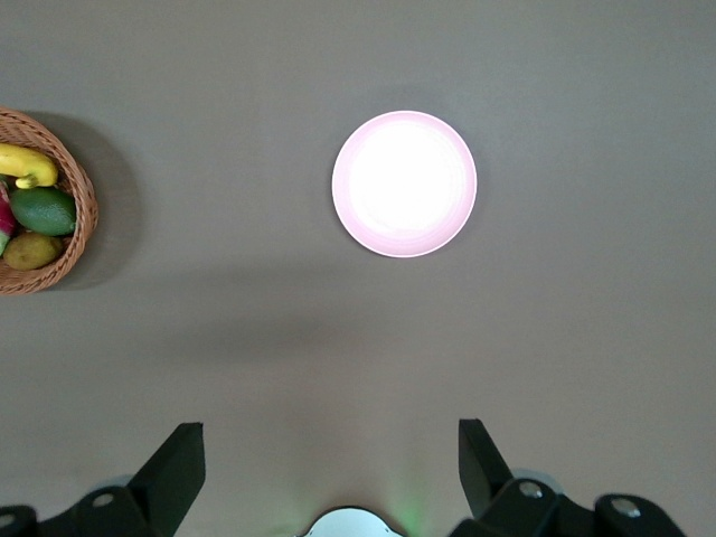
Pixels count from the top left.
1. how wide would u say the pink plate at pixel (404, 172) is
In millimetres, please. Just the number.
199
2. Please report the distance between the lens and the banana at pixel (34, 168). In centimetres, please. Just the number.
54.5
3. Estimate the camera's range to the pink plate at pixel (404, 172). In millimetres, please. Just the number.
608
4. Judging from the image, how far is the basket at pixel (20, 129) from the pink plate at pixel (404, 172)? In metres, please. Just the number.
0.507
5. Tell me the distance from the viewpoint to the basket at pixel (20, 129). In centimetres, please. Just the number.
55.7
